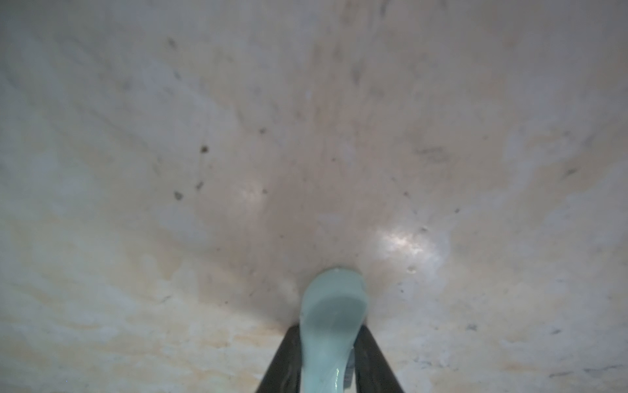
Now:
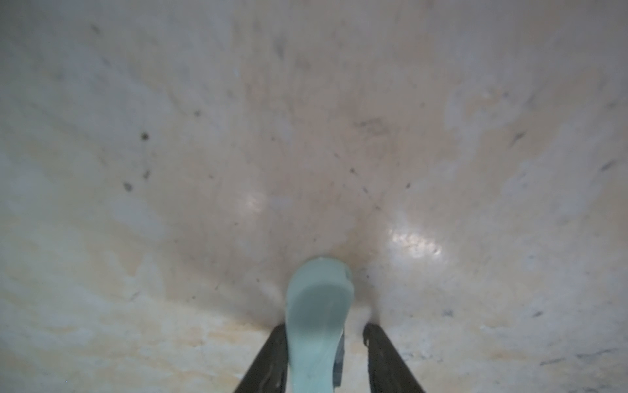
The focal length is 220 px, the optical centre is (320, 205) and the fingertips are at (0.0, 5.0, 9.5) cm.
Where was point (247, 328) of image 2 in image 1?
[274, 333]
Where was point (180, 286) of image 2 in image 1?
[214, 291]
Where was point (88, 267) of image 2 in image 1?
[124, 269]
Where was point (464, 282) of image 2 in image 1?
[492, 300]
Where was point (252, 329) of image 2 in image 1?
[278, 334]
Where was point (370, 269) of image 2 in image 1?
[405, 285]
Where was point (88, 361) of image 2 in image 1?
[107, 357]
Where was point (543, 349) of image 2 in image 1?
[554, 363]
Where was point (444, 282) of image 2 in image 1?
[473, 299]
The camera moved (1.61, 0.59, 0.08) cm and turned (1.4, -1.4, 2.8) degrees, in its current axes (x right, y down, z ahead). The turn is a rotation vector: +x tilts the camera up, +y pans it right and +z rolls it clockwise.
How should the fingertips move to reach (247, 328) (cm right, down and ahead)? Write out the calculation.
In image 1: (274, 333)
Lens distortion: small
Corrected for the turn = (274, 333) rotated by (-1.4, 1.4, -2.8) degrees = (285, 342)
Parallax in x = 285 - 247 = 38 px
Pixels from centre = 285 - 320 = -35 px
Depth = (focal length * move right - pixels from centre * move ahead) / parallax = (220 * 1.61 - (-35) * 0.08) / 38 = (354.2 - (-2.8)) / 38 = 357 / 38 = 9.4 cm
Right of the camera ~ -3.1 cm
Down from the camera ~ 4.9 cm
Offset = (right, down, depth) - fingertips = (-3.1, 4.9, 9.4) - (0.0, 5.0, 9.5) = (-3.1, -0.1, -0.1) cm
If I closed now, would that point be between the fingertips? maybe
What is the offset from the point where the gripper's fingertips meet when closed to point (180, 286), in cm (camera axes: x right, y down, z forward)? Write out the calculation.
In image 1: (214, 291)
Lens distortion: small
Corrected for the turn = (214, 291) rotated by (-1.4, 1.4, -2.8) degrees = (224, 301)
Parallax in x = 224 - 180 = 44 px
Pixels from centre = 224 - 320 = -96 px
Depth = (focal length * move right - pixels from centre * move ahead) / parallax = (220 * 1.61 - (-96) * 0.08) / 44 = (354.2 - (-7.68)) / 44 = 361.88 / 44 = 8.2 cm
Right of the camera ~ -5.3 cm
Down from the camera ~ 2.8 cm
Offset = (right, down, depth) - fingertips = (-5.3, 2.8, 8.2) - (0.0, 5.0, 9.5) = (-5.3, -2.2, -1.3) cm
If I closed now, would that point be between the fingertips? no
